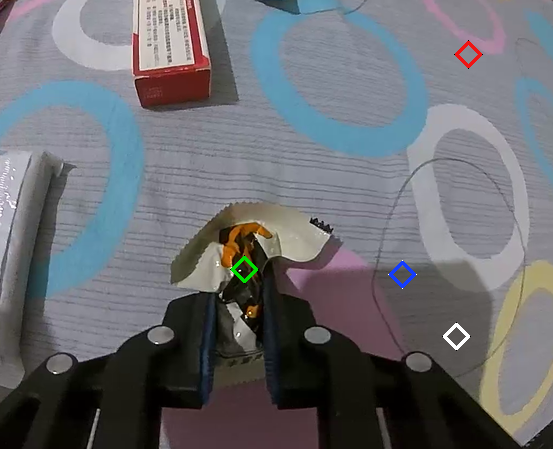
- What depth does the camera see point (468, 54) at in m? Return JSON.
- {"value_m": 0.193}
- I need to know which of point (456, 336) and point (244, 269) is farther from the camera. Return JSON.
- {"value": "point (456, 336)"}
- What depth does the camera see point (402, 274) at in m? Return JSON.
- {"value_m": 0.141}
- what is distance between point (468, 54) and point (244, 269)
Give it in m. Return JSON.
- {"value_m": 0.228}
